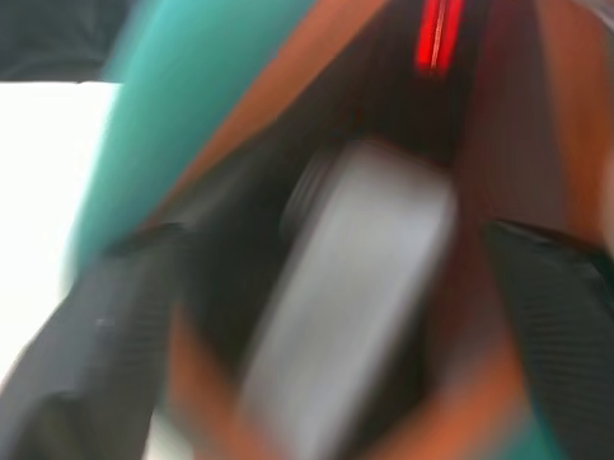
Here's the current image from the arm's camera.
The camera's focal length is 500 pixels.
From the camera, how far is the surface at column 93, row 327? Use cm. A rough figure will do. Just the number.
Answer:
6
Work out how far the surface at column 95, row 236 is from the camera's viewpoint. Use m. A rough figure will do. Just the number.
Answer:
0.08
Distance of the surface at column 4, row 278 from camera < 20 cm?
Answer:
No.
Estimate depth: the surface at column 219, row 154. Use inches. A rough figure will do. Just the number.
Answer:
3
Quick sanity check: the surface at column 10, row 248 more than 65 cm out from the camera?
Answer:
No.
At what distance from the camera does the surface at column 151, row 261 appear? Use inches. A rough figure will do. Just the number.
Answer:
3
